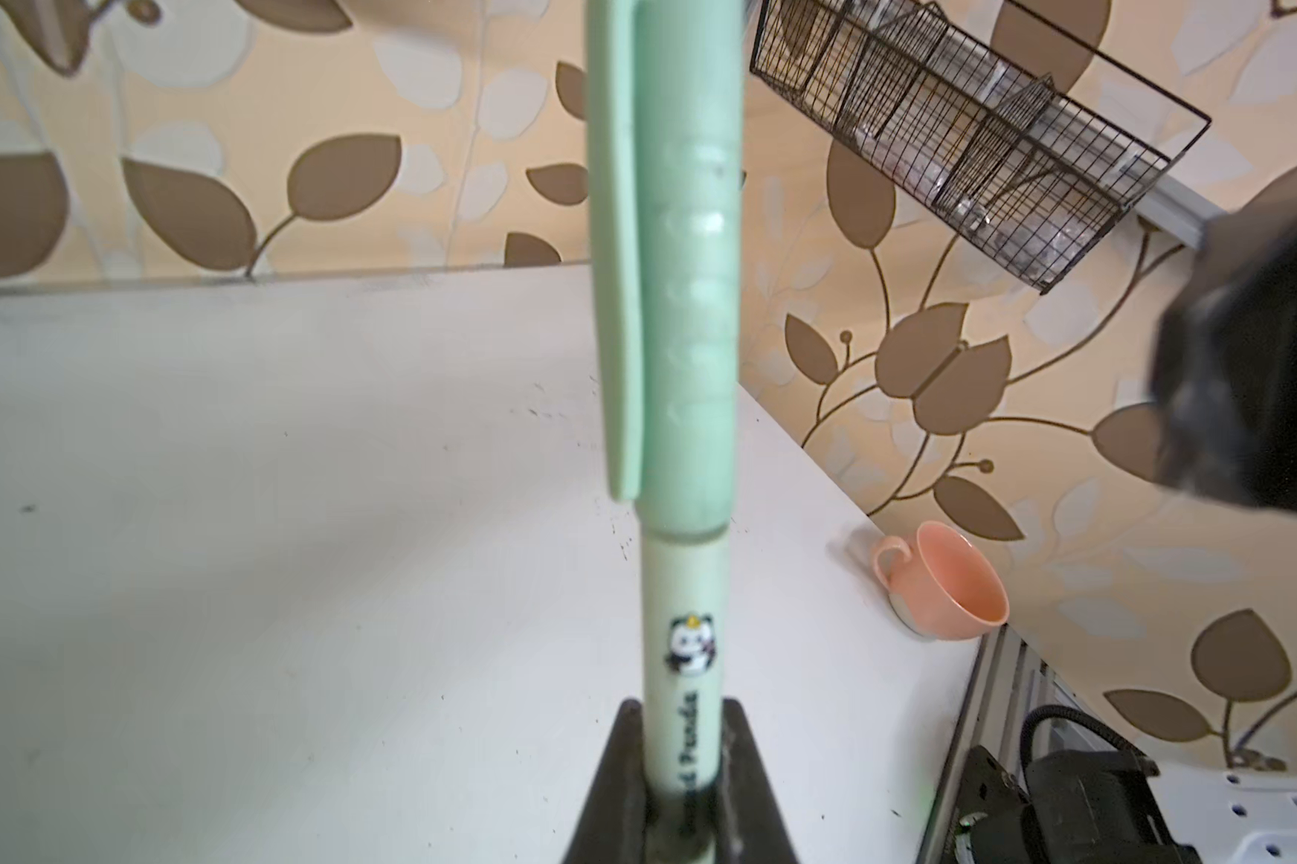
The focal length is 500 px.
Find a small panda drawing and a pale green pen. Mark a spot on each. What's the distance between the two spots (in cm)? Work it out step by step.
Small panda drawing: pixel (690, 633), depth ≈ 6.3 cm
Pale green pen: pixel (665, 47), depth ≈ 4.7 cm
Offset in the image plane ≈ 5.8 cm
Depth offset = 6.3 - 4.7 = 1.6 cm
Total distance = √(offset in the image plane² + depth offset²) = √(5.8² + 1.6²) = 6.0 cm
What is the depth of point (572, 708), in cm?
34.4
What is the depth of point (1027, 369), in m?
0.567
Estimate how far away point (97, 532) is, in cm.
28.9
